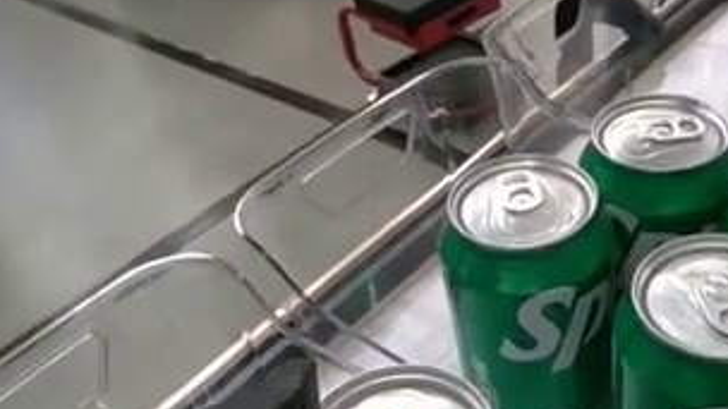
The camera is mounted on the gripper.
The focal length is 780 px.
the spot at x=156, y=199 camera distance (metres):
2.20
the spot at x=338, y=92 camera distance (metres):
2.48
the spot at x=58, y=144 camera distance (metres):
2.55
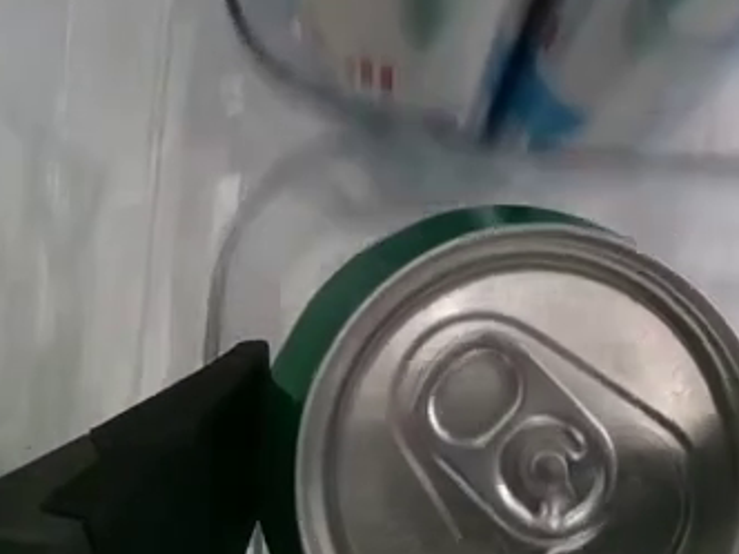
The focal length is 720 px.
the spot at x=214, y=454 camera distance (metres):
0.08
the spot at x=735, y=150 camera distance (metres):
0.26
the spot at x=288, y=119 camera distance (metres):
0.26
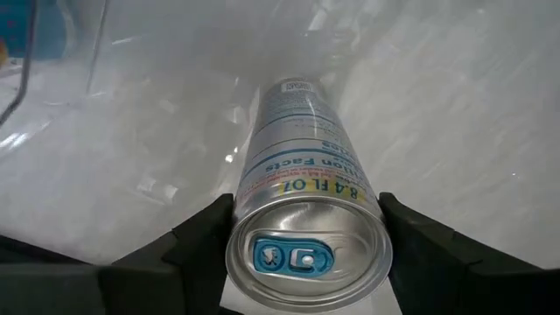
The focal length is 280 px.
the spot at x=429, y=290 camera distance (metres):
0.07
the spot at x=213, y=108 camera distance (metres):
0.21
the spot at x=348, y=215 camera distance (metres):
0.08
